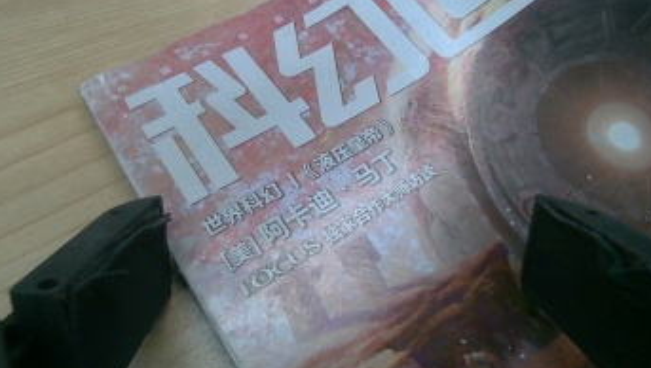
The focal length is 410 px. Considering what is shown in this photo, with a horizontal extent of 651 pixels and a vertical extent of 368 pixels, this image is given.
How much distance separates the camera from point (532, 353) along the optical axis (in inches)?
3.68

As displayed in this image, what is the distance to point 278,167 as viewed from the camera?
0.358 ft

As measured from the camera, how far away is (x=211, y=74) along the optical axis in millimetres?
122

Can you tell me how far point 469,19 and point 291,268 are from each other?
4.10 inches

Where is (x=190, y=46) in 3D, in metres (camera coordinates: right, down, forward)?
(-0.042, -0.043, 0.126)

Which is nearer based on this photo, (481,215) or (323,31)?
(481,215)

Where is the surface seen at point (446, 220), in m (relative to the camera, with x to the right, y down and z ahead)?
(0.031, 0.010, 0.107)

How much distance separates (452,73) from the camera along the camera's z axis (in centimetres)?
13.2

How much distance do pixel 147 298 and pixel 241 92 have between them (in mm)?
66

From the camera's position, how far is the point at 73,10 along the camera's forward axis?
13.9 centimetres

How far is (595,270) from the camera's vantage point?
0.233 ft

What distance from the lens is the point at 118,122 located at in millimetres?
111

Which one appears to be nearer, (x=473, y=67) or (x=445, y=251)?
(x=445, y=251)

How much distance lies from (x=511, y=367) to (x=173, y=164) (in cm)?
9.4

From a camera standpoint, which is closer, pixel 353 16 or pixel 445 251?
pixel 445 251

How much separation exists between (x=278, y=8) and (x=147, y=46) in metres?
0.04

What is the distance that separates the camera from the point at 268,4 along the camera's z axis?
0.453ft
